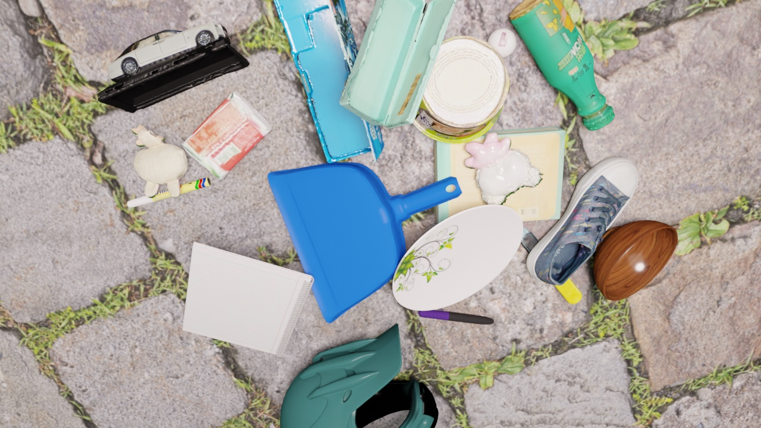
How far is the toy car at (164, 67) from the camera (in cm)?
74.9
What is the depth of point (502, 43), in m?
0.750
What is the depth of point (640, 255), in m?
0.838
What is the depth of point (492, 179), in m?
0.818
